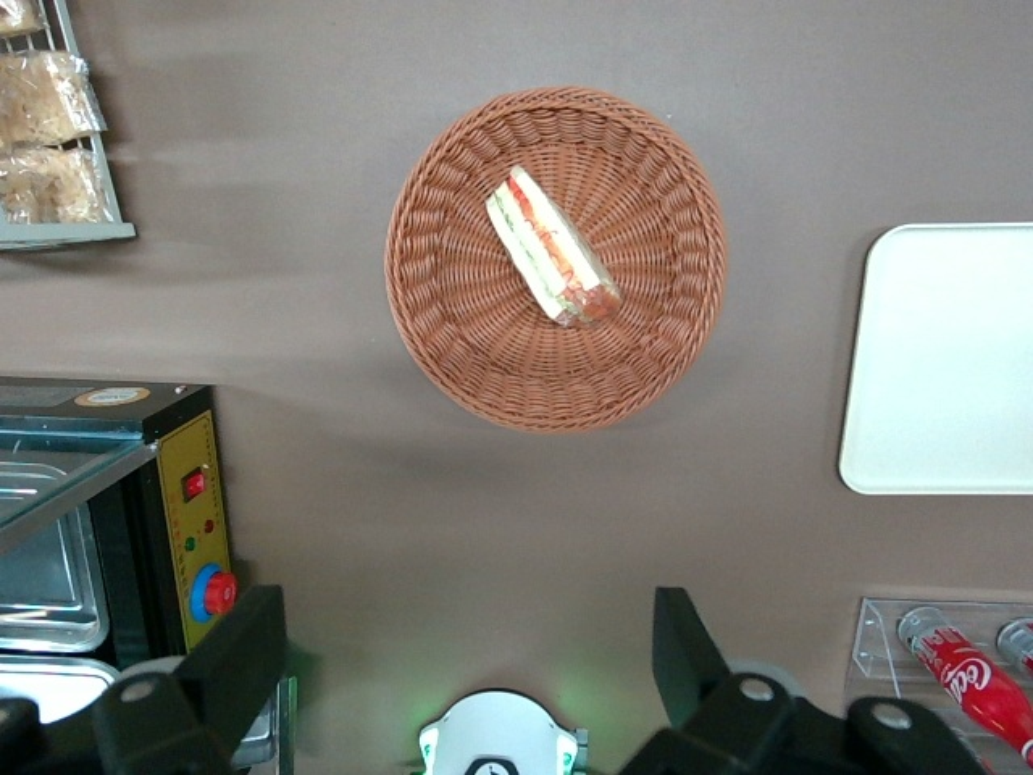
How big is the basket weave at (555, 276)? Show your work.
Physical span ~ 29.1 cm
Endpoints: (555, 87), (555, 431)
Span in pixels = 431 - 87 = 344 px
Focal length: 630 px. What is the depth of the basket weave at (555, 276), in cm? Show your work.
Distance = focal length * physical span / span in pixels = 630 * 29.1 / 344 = 53.3 cm
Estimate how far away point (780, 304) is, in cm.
59.1
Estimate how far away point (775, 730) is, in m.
0.094
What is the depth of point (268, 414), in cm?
64.9
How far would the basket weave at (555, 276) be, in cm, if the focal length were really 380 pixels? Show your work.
Distance = focal length * physical span / span in pixels = 380 * 29.1 / 344 = 32.1 cm
